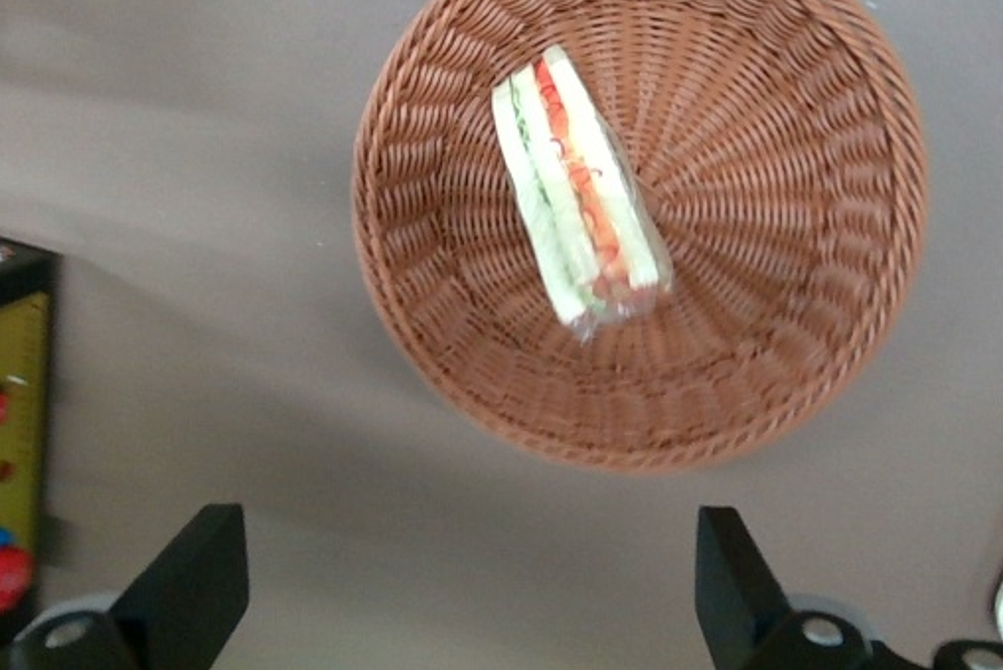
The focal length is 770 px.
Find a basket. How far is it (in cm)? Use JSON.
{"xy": [751, 91], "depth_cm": 40.9}
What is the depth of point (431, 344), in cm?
43.4
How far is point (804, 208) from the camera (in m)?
0.424
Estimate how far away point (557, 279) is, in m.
0.338
